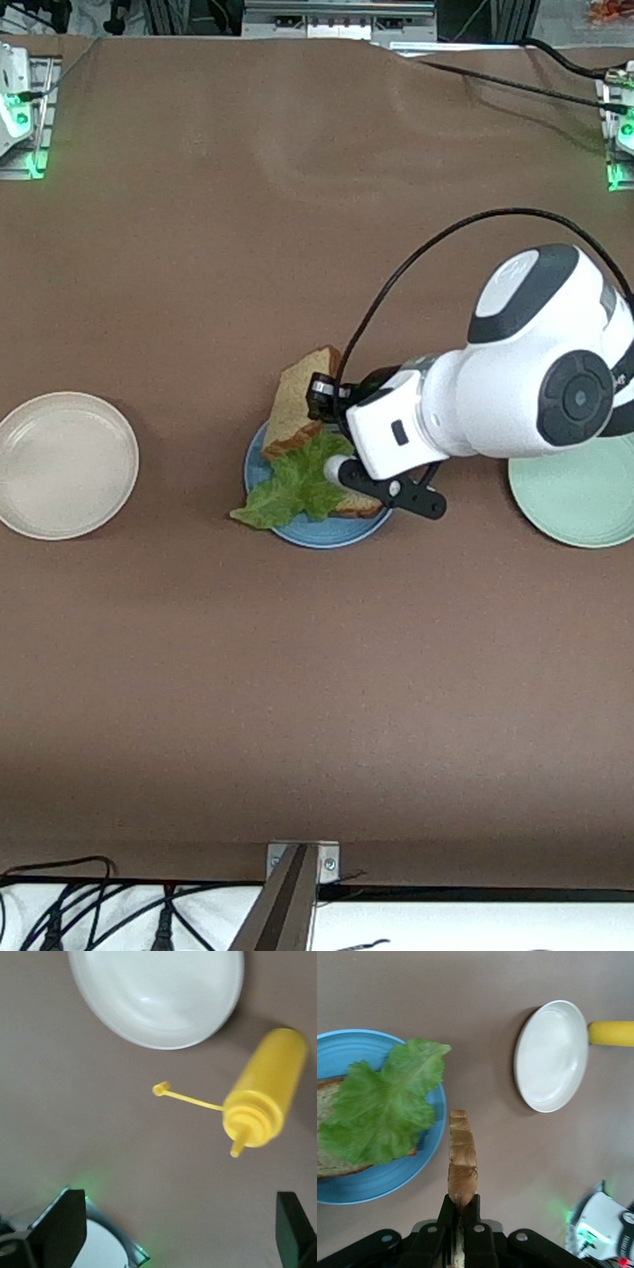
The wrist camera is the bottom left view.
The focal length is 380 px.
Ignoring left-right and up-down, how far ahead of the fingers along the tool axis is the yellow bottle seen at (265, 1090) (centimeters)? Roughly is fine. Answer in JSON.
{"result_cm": 14}
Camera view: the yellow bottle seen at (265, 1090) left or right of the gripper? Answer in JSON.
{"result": "right"}
